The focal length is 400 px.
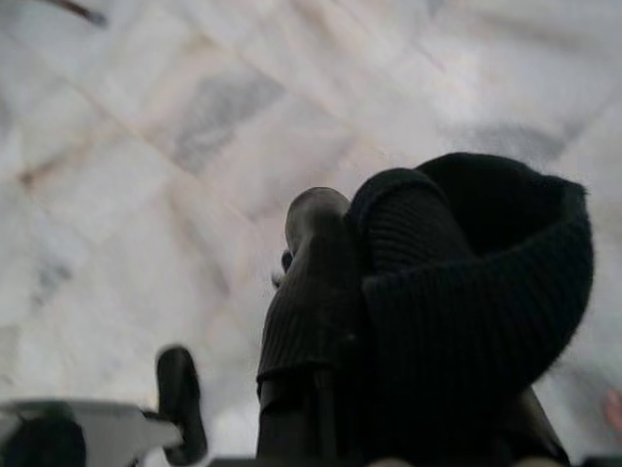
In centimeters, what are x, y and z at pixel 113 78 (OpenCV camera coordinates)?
(-41.4, -32.5, 83.0)

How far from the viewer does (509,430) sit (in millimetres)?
70

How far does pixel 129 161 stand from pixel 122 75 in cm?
19.8

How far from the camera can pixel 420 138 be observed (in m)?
0.666

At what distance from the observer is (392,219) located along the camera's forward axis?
67 millimetres

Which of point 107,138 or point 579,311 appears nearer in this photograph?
point 579,311

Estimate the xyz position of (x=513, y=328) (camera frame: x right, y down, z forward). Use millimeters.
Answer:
(36, 17, 71)

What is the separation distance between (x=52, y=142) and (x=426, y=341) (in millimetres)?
976

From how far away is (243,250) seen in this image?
68.4cm

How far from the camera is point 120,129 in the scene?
799 millimetres

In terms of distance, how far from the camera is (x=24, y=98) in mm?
869

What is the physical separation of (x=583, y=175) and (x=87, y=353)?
2.895 feet

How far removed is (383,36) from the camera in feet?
2.332

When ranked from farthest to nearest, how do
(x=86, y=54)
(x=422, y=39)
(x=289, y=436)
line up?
(x=86, y=54), (x=422, y=39), (x=289, y=436)

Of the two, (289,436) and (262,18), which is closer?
(289,436)

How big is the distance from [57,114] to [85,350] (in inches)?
19.85

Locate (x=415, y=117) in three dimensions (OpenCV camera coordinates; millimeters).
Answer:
(178, -196, 674)

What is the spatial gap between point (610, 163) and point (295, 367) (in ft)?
2.342

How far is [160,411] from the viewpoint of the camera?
1.958ft

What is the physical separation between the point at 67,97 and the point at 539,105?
0.919 metres

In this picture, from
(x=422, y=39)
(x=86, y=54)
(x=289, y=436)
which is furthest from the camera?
(x=86, y=54)

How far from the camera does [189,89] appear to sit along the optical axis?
0.777m
